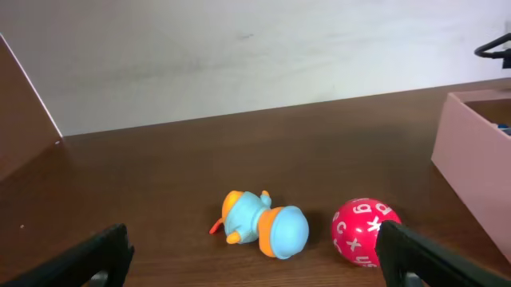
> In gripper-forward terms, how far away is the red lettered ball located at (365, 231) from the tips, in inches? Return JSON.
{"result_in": 3.9}
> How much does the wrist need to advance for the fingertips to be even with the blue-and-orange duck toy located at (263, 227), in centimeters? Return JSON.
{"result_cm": 13.0}
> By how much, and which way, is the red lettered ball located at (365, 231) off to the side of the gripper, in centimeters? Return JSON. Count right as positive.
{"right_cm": 9.6}
